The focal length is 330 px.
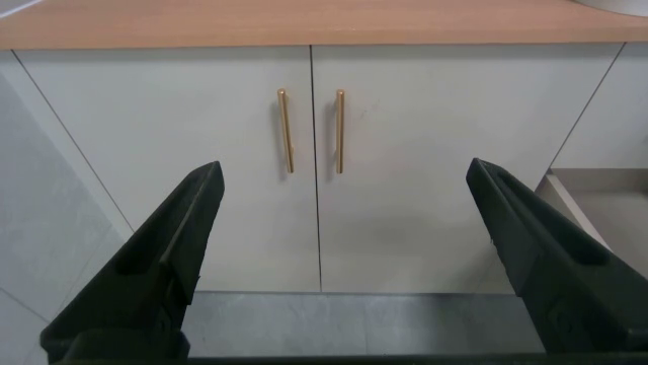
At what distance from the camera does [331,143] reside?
1.777ft

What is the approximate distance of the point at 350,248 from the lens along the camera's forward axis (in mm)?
757

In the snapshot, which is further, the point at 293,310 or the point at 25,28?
the point at 293,310

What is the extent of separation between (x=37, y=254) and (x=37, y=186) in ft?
0.346

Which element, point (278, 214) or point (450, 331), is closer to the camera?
point (278, 214)

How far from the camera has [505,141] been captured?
0.541m

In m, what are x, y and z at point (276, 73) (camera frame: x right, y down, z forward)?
(-0.063, -0.151, 0.449)

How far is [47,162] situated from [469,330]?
105.5 centimetres

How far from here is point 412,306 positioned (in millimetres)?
1004

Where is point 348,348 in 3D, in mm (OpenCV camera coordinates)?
(70, 448, 915)

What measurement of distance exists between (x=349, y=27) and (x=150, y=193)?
0.462 m

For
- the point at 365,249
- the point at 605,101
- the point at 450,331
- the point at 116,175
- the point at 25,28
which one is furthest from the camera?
the point at 450,331

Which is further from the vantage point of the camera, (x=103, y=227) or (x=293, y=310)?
(x=293, y=310)

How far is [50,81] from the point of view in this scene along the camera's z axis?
1.496 ft

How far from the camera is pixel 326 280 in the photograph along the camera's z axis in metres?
0.859

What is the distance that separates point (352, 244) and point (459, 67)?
0.435 meters

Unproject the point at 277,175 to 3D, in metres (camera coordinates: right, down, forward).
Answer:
(-0.080, -0.017, 0.591)

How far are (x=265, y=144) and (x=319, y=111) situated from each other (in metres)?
0.108

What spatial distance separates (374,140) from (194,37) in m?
0.293

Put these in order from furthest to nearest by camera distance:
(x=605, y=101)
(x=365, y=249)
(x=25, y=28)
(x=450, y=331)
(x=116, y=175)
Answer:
1. (x=450, y=331)
2. (x=365, y=249)
3. (x=116, y=175)
4. (x=605, y=101)
5. (x=25, y=28)

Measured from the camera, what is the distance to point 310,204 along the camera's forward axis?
64.7 cm

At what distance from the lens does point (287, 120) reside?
1.551 ft

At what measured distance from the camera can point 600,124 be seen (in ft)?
1.685
